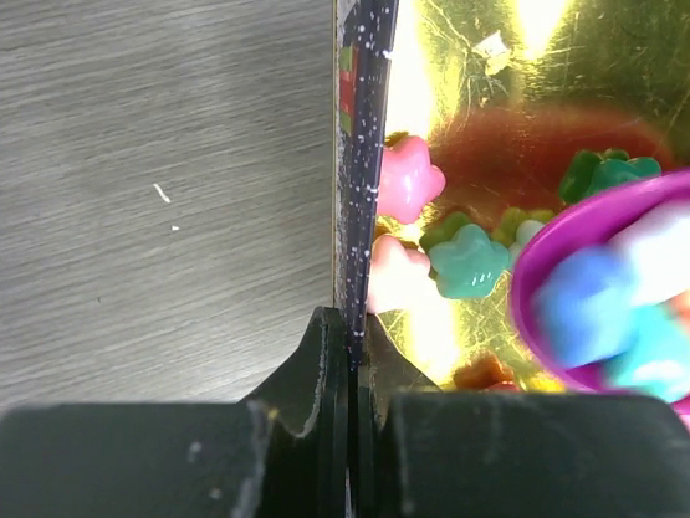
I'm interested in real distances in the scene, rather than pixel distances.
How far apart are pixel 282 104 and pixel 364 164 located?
16.0 centimetres

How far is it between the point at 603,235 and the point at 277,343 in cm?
16.4

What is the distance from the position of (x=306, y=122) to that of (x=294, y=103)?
0.42 inches

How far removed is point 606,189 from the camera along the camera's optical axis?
19.4 cm

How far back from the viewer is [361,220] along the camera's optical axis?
102 mm

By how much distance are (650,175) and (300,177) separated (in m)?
0.16

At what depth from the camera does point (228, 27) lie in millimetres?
232

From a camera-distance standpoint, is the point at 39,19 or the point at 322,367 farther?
the point at 39,19

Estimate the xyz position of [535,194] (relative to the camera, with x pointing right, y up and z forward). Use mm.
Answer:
(84, 28, 211)

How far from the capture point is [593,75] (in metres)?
0.20

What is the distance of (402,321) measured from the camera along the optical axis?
8.27 inches

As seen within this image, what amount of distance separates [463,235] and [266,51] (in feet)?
0.43

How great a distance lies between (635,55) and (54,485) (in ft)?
0.78

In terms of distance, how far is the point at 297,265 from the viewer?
0.26 meters

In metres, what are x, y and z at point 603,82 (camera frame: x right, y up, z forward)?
(0.108, 0.074, 0.198)

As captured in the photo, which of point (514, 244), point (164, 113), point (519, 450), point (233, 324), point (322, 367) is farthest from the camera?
point (233, 324)

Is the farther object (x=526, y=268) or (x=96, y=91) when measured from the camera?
(x=96, y=91)

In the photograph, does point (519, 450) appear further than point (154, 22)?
No

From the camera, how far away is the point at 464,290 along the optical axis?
0.650 feet

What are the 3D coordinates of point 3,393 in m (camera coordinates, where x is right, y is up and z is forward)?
(-0.164, -0.064, 0.237)

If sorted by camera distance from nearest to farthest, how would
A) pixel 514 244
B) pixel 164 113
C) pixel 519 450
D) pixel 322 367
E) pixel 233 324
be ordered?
1. pixel 519 450
2. pixel 322 367
3. pixel 514 244
4. pixel 164 113
5. pixel 233 324

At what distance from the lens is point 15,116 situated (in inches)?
8.66

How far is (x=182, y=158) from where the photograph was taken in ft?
0.78
